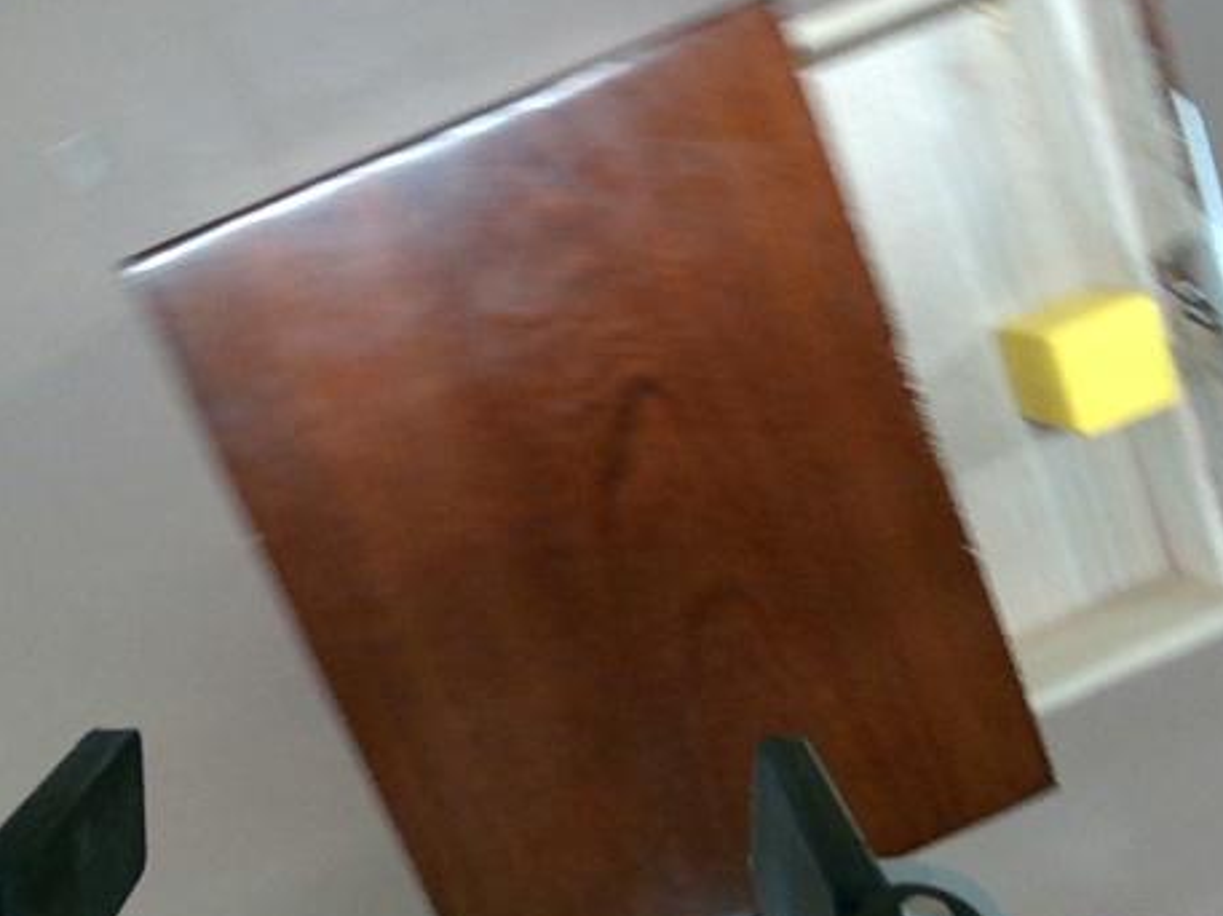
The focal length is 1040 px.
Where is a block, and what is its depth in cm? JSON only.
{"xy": [1093, 365], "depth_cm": 44.8}
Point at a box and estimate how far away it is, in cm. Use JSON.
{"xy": [587, 518], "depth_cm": 39.4}
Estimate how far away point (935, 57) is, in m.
0.47
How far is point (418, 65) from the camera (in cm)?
57.1
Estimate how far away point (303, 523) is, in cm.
38.7
